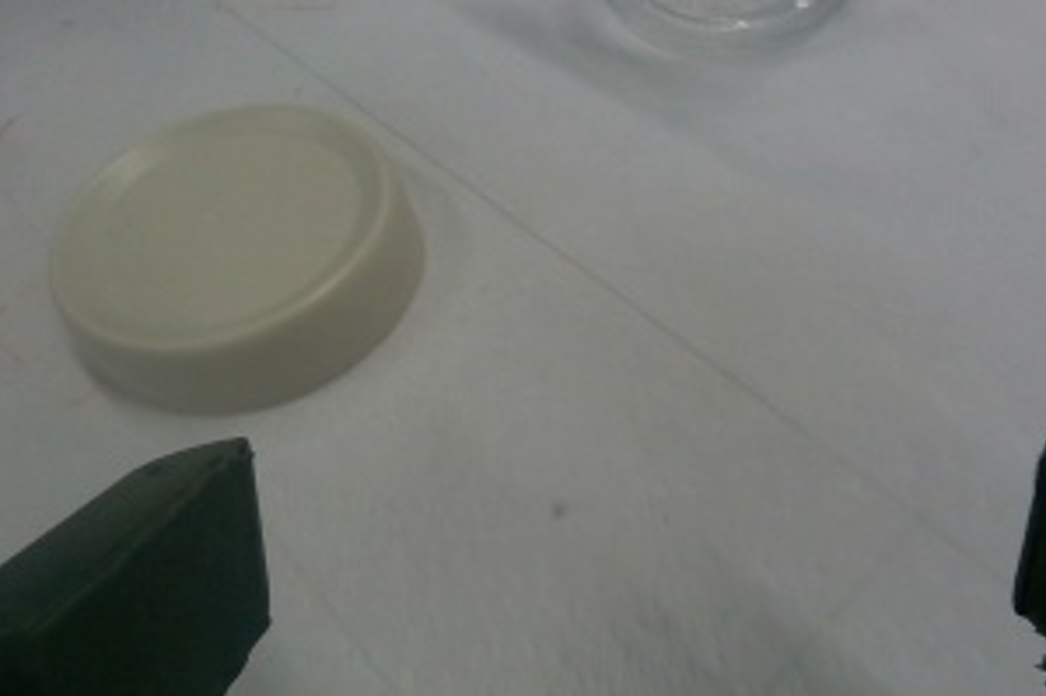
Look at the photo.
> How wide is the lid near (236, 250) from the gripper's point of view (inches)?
The lid near (236, 250) has a width of 3.1 in.
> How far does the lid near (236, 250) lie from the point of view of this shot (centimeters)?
In camera coordinates, the lid near (236, 250) has a depth of 16.7 cm.
